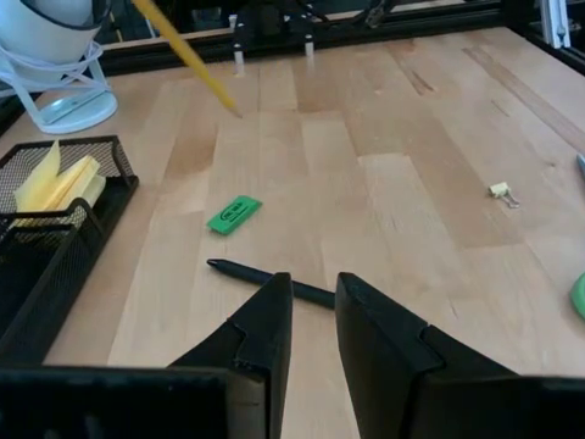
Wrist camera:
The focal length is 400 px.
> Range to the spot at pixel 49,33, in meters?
It's roughly 0.39 m from the lens.
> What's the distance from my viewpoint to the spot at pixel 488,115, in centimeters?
It's about 43 cm away.
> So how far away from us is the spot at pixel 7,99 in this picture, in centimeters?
It's 50 cm away.
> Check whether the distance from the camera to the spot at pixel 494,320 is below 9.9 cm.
nope
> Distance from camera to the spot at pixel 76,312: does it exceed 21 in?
nope
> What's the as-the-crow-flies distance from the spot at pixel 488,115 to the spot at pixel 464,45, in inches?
roughly 8 in
